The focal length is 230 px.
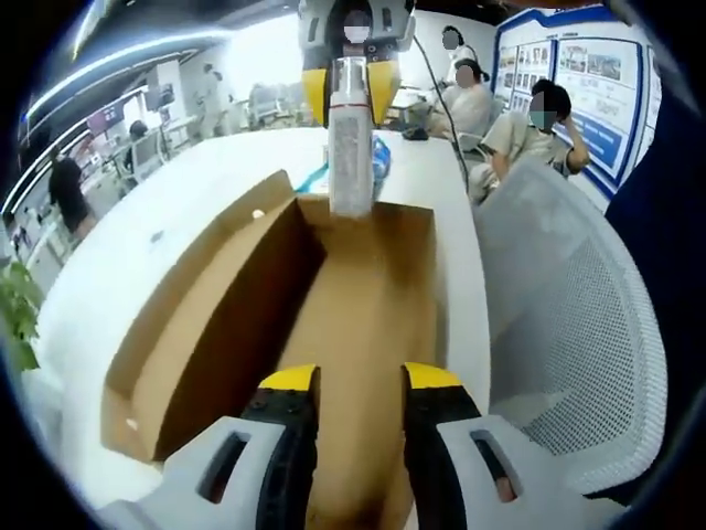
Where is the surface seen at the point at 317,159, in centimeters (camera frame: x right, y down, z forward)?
(-11.4, -26.1, 54.4)

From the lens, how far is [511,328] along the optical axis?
0.232 metres

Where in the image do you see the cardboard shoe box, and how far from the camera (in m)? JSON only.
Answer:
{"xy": [364, 299], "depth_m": 0.259}

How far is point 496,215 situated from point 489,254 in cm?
6.9

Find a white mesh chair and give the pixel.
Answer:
(563, 331)

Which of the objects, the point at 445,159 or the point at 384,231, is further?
the point at 445,159

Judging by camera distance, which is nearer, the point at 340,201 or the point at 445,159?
the point at 340,201

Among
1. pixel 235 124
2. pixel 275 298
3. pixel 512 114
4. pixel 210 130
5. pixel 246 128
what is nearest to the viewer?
pixel 275 298

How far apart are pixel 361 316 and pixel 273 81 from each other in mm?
4597

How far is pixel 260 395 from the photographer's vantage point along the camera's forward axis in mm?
72

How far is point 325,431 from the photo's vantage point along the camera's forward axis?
0.161 metres

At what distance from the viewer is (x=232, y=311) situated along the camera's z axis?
0.163 metres

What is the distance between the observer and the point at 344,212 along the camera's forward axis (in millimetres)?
165

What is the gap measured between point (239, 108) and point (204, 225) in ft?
13.643

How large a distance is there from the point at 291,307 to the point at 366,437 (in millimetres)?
157

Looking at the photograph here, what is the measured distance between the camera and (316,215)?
25.9 centimetres

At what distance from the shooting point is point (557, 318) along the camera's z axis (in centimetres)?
17.9

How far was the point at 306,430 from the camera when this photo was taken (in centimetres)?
6.3

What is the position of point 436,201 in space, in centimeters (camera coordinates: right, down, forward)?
(13.9, -11.5, 41.1)
